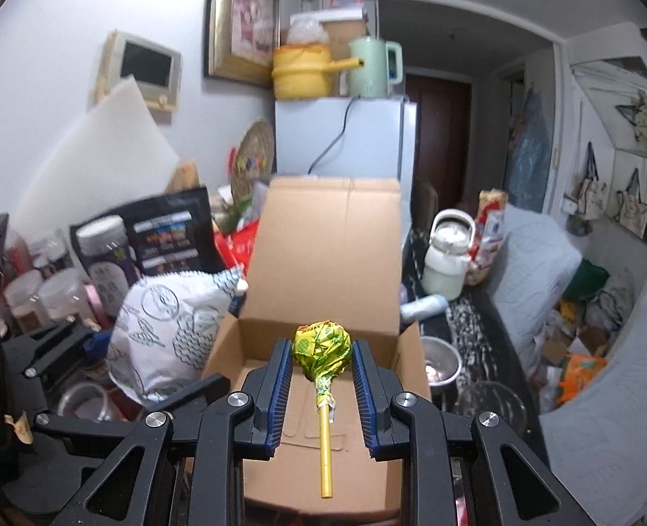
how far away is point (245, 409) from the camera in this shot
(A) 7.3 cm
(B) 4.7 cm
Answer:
A
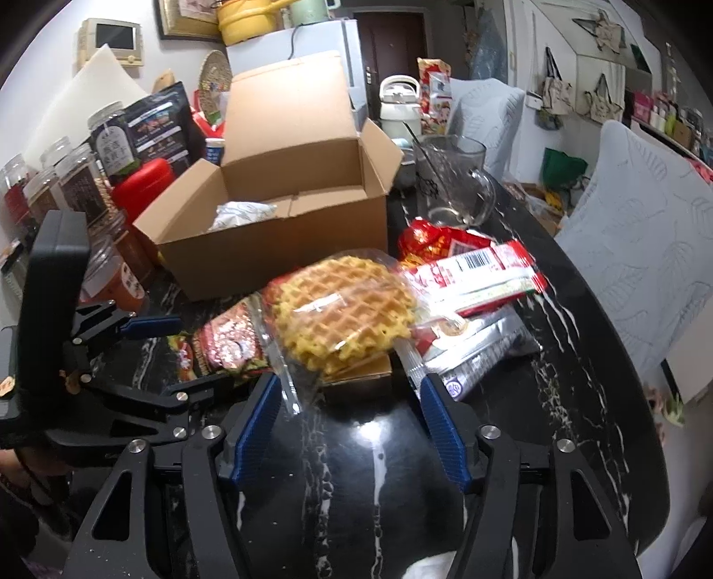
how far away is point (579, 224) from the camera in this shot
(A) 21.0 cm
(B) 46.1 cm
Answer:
B
